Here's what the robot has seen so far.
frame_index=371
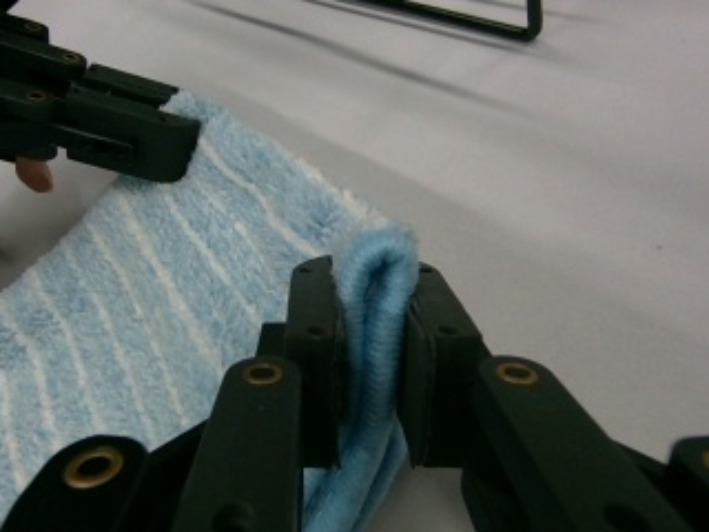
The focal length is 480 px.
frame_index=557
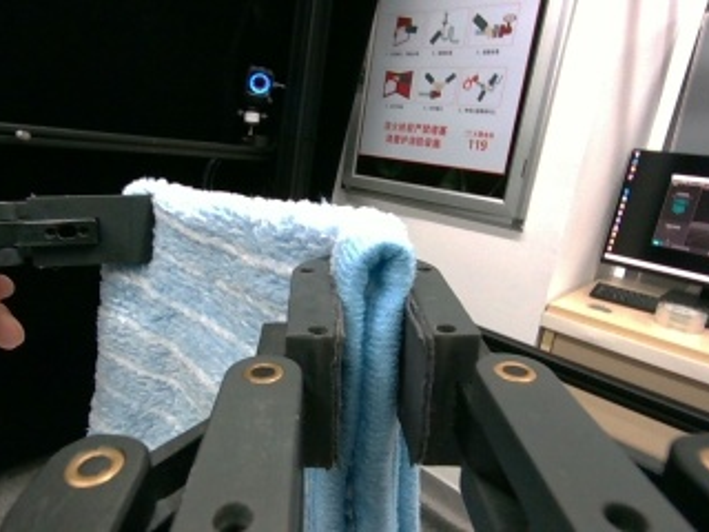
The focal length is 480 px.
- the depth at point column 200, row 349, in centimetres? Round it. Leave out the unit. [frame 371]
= 12
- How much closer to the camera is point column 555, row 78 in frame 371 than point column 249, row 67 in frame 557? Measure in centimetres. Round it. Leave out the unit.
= 120
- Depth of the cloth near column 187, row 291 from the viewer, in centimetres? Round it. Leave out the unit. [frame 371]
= 13
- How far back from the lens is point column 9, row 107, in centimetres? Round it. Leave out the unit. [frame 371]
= 13
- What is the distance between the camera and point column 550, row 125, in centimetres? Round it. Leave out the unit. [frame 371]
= 14
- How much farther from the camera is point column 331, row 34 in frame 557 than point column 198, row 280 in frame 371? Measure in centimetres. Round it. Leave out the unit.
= 124
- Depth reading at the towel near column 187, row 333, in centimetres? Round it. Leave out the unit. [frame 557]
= 16
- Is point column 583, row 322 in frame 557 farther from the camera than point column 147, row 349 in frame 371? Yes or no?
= yes
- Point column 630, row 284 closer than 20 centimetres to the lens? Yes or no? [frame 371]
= yes
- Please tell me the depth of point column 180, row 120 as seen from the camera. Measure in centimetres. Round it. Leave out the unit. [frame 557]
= 125
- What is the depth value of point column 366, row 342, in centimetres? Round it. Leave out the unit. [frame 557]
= 9
